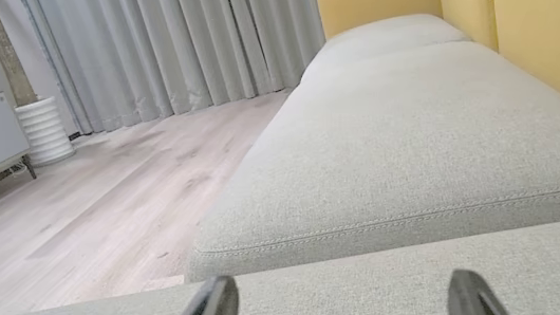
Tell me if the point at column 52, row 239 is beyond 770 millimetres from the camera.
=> Yes.
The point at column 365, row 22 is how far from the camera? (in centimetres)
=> 272.4 centimetres.
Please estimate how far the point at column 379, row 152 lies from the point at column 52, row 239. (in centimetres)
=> 159.4 centimetres.
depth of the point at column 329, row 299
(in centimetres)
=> 33.8 centimetres.
